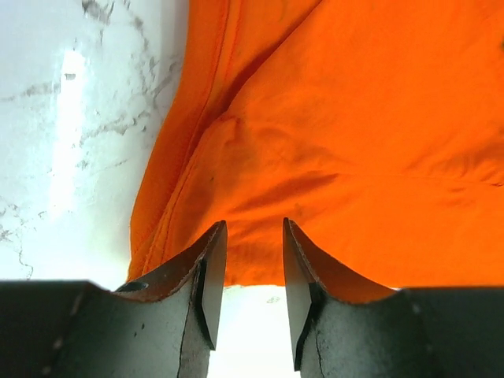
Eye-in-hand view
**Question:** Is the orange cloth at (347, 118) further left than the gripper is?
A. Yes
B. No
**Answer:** B

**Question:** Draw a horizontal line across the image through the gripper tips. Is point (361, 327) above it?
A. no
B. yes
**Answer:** A

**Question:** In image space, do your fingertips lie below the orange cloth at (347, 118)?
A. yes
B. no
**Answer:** A

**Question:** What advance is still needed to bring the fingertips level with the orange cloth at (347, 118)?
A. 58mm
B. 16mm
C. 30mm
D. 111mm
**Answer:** A

